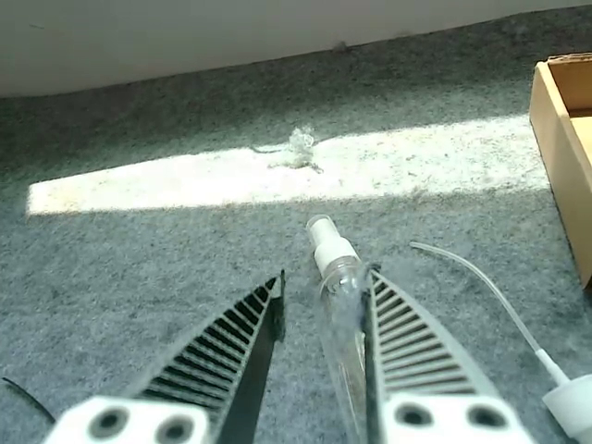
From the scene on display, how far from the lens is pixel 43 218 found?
0.344 meters

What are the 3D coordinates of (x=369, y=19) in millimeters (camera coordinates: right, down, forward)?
(72, -197, 409)

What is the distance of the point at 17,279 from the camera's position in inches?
11.92

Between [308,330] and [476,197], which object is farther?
[476,197]

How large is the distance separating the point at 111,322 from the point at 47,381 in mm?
45

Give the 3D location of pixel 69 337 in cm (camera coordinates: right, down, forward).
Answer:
(-13.9, 7.2, 25.9)

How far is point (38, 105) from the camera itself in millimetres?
486

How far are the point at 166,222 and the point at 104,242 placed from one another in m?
0.049

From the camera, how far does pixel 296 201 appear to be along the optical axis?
296mm

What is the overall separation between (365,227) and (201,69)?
0.975 feet

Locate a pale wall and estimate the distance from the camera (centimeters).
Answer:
(186, 36), 43.7 centimeters

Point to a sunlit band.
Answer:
(139, 186)

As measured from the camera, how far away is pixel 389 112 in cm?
34.1

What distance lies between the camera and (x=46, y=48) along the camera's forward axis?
459 mm

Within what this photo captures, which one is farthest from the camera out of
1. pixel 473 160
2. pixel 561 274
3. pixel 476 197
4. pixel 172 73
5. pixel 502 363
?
pixel 172 73

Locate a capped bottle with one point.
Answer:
(341, 304)

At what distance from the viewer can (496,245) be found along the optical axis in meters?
0.237

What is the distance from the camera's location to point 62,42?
17.80 inches

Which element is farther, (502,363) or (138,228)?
(138,228)

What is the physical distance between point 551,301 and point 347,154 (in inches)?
6.56
